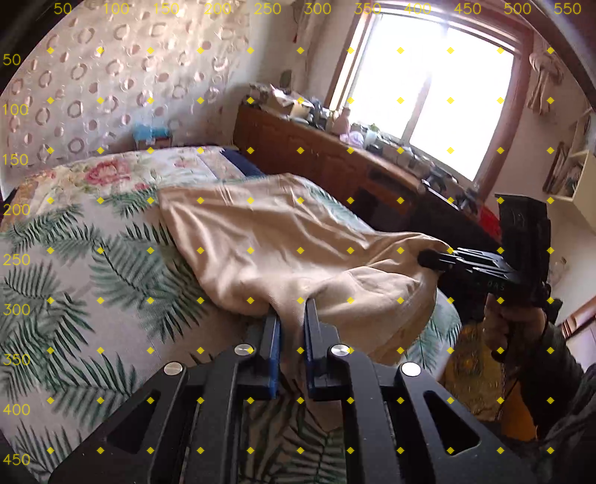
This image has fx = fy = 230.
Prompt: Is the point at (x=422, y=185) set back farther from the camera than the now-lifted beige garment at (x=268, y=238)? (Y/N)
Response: Y

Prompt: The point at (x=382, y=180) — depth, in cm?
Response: 124.1

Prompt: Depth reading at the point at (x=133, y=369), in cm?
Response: 14.1

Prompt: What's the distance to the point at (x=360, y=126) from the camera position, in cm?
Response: 145.1

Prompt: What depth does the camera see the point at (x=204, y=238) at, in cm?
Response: 25.5

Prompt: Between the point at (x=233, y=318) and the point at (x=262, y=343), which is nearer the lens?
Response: point at (x=262, y=343)

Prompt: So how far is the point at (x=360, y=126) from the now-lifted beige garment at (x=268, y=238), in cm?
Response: 155.3

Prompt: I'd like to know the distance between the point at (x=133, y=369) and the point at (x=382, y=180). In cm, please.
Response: 138.8

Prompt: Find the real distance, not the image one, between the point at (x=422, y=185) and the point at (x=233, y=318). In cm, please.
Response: 71.9

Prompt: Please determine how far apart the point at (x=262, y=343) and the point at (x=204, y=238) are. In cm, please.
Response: 20.1

